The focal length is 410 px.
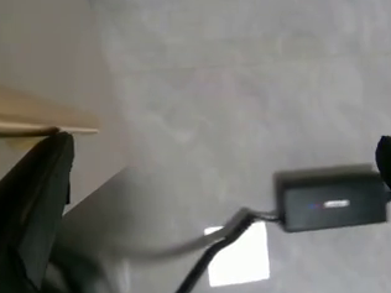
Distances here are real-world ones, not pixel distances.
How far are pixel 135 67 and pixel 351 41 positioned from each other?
0.425m

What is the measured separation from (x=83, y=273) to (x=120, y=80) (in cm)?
37.5

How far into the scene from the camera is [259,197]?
2.590ft

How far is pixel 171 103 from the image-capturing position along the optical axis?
77.3 centimetres

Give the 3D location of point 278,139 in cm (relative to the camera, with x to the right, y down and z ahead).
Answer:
(16.2, -1.4, 78.9)

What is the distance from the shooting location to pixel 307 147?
79.3 centimetres

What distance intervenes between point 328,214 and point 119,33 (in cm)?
51.7

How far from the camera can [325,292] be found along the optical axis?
2.648ft

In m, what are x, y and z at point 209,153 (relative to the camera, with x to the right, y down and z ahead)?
(0.028, 0.014, 0.781)

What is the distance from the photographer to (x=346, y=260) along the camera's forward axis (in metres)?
0.804

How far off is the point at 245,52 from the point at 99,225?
43.4cm

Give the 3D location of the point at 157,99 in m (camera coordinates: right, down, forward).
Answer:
(-0.071, -0.089, 0.771)

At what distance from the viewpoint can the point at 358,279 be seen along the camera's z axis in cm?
81.0

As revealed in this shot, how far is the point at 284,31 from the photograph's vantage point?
787 millimetres

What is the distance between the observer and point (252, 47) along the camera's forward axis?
78.2 cm

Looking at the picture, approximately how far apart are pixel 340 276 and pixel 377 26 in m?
0.504

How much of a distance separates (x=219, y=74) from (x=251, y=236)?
319mm

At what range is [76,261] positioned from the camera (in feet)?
2.523
